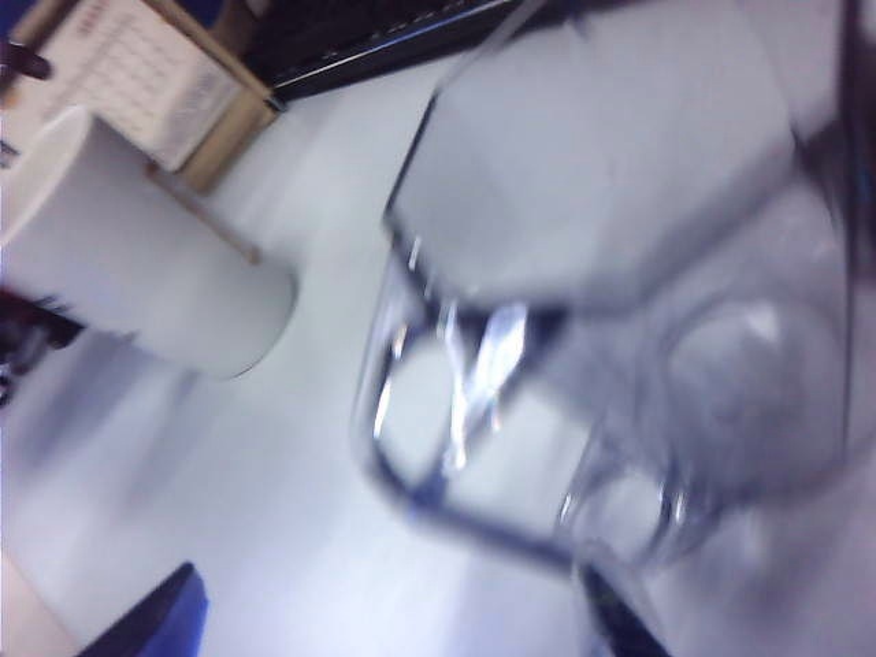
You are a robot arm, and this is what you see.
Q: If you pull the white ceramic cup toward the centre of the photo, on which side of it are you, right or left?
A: right
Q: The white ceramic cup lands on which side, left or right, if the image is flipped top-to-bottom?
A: left
